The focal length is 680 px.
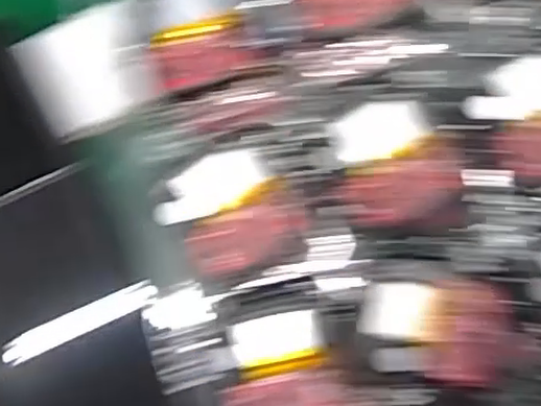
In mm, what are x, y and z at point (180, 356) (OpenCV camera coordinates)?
(-28, 48, 216)

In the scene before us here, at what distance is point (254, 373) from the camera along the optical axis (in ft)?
0.702

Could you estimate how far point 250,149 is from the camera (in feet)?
0.694

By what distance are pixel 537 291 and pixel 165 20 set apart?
0.474 feet

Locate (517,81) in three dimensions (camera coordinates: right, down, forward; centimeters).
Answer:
(7.4, -3.6, 20.1)

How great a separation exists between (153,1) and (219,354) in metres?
0.116

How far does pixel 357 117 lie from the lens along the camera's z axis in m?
0.208

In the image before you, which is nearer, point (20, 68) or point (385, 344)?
point (385, 344)

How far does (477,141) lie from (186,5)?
10.3 centimetres

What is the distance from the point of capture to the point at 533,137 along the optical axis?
19.9 cm

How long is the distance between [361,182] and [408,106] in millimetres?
27

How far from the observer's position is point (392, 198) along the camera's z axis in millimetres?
206

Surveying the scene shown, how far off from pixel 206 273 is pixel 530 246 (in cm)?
9.8

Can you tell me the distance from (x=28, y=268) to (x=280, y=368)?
0.099 m

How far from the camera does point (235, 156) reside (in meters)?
0.211

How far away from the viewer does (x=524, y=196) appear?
20.1 cm

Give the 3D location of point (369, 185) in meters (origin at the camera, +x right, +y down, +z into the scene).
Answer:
(0.030, -0.005, 0.207)

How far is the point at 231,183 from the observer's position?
0.211 m

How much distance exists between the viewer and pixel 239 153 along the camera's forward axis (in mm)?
211

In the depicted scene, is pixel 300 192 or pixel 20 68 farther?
pixel 20 68

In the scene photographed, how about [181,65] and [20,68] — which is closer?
[181,65]
